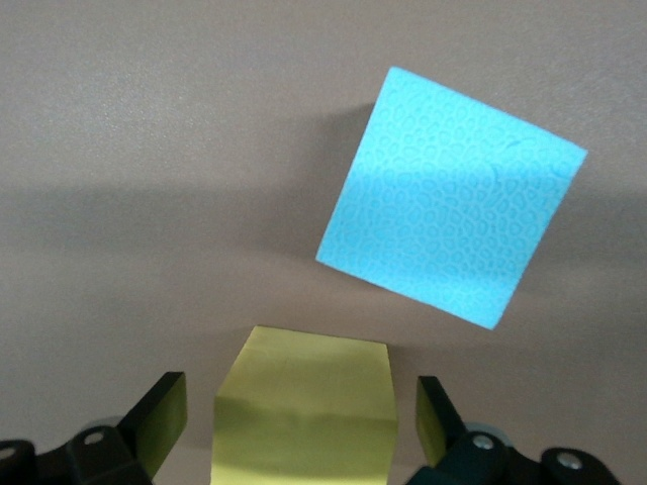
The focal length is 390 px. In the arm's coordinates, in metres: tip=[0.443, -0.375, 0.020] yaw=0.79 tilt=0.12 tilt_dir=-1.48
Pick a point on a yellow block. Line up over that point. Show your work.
Yellow block: pixel (304, 414)
Going straight down, the gripper lands at: (302, 394)
Offset right in the image: about 0.006 m
Offset up in the image: about 0.016 m, after correcting for the viewing angle (in raw pixels, the point is below the landing spot)
Image right, in the arm's axes = (cos(yaw), sin(yaw)) = (cos(0.79), sin(0.79)) = (0.704, 0.710)
Image up, in the arm's axes = (-sin(yaw), cos(yaw)) = (-0.710, 0.704)
Move = offset right * image right + offset up * image up = 0.006 * (0.704, 0.710) + 0.016 * (-0.710, 0.704) = (-0.007, 0.016) m
Target = tip + move = (0.443, -0.375) + (-0.007, 0.016) = (0.436, -0.359) m
Length of the move = sqrt((-0.007)^2 + 0.016^2) = 0.017 m
Lined up to begin with (within 0.02 m)? 0.017 < 0.02, so yes
